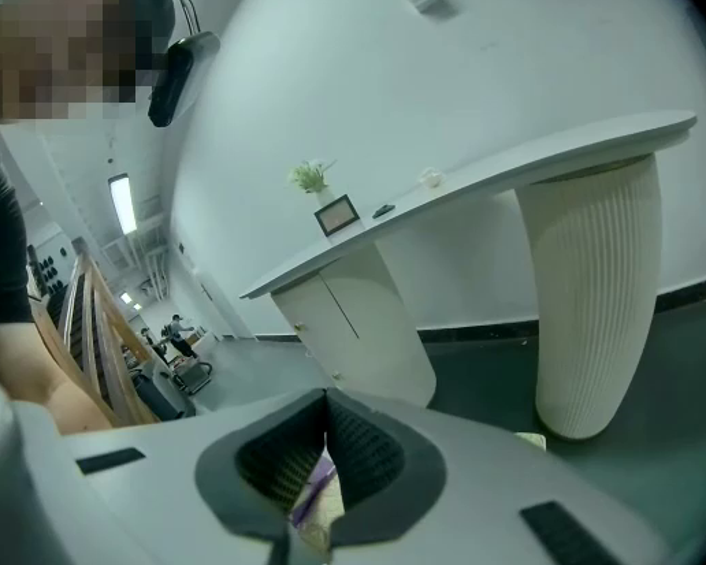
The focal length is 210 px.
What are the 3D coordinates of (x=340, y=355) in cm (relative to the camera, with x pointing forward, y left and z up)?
(60.0, 3.6, -21.8)

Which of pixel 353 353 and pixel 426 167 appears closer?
pixel 353 353

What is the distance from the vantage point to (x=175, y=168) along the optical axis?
1.57 metres

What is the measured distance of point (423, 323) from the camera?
41.78 inches

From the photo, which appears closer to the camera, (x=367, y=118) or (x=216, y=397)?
(x=367, y=118)

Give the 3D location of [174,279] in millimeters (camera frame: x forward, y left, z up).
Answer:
(3999, 4363, 103)

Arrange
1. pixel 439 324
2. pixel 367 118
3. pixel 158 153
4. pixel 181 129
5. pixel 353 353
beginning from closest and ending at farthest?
pixel 353 353
pixel 367 118
pixel 439 324
pixel 181 129
pixel 158 153

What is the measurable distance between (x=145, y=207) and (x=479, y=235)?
3.95 meters

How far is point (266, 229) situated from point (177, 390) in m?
1.78

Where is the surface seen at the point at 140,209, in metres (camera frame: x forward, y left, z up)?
(2.068, 3.135, 1.147)

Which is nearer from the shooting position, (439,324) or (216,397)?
(439,324)

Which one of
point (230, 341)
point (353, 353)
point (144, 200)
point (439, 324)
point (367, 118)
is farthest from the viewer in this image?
point (230, 341)

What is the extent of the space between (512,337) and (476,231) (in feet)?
1.69

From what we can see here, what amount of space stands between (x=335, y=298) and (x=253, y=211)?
1.11 meters

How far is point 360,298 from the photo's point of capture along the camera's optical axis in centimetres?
56.5

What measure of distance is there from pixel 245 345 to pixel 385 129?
301.7 cm

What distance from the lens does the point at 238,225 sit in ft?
4.80

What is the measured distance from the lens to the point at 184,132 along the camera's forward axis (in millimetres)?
1209

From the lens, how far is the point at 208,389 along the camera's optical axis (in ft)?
6.12

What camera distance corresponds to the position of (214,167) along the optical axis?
1255mm

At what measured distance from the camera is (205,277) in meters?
2.60

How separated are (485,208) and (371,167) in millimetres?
453

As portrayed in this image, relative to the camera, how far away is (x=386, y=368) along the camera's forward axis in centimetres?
63.1
